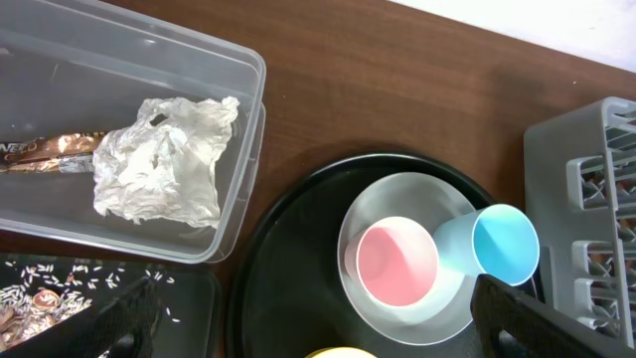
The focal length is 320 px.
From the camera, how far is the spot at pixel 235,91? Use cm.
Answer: About 35.9 centimeters.
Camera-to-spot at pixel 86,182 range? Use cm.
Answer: About 31.7 centimeters.
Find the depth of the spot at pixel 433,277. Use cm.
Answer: About 28.7 centimeters.
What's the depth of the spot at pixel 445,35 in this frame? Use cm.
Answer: About 47.1 centimeters.
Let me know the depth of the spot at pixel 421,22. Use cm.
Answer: About 46.6 centimeters.
